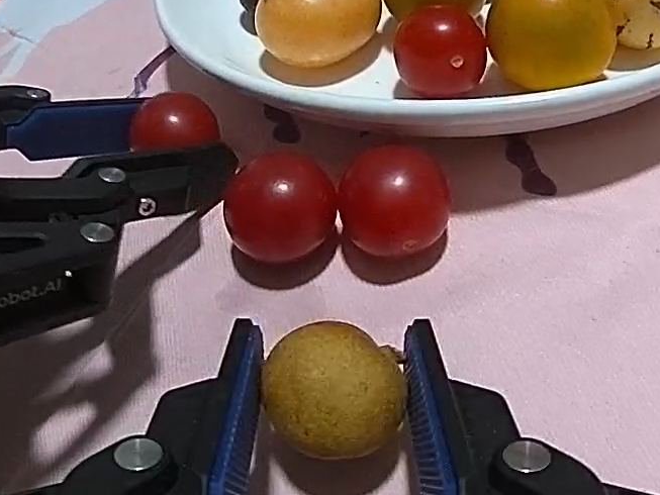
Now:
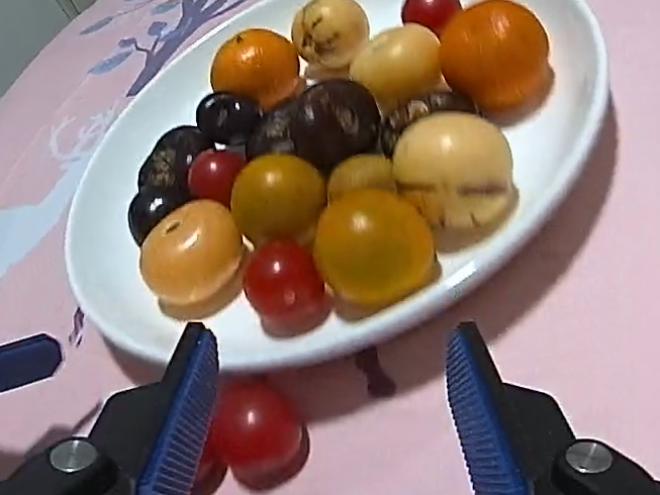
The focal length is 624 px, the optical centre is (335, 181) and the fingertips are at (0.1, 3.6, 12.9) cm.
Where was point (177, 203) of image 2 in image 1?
out of view
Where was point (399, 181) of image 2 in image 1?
out of view
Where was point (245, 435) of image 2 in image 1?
[389, 202]
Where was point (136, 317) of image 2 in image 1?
[243, 64]
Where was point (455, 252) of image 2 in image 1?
[621, 68]
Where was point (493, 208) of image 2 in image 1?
out of view
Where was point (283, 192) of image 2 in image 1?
out of view
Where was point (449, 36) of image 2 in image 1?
out of view
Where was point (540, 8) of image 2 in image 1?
out of view
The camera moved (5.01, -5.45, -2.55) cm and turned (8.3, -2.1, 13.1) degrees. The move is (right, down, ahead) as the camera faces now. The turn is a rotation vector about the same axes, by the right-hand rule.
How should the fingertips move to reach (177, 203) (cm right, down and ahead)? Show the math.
Same point in image 1: out of view, so can't triangulate
Depth by eye: about 26.5 cm
Right of the camera: about -6.9 cm
Down from the camera: about 0.9 cm
Offset = (right, down, depth) - fingertips = (-6.9, 0.9, 26.5) - (0.1, 3.6, 12.9) = (-7.0, -2.7, 13.6) cm
Between the fingers? no
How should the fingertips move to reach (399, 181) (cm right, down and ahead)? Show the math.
Same point in image 1: out of view, so can't triangulate
Depth by eye: about 20.7 cm
Right of the camera = (x - centre x) * depth / focal length = (399 - 335) * 20.7 / 624 = 2.1 cm
Down from the camera = (y - centre y) * depth / focal length = (181 - 181) * 20.7 / 624 = 0.0 cm
Offset = (right, down, depth) - fingertips = (2.1, 0.0, 20.7) - (0.1, 3.6, 12.9) = (2.0, -3.6, 7.8) cm
Between the fingers? no
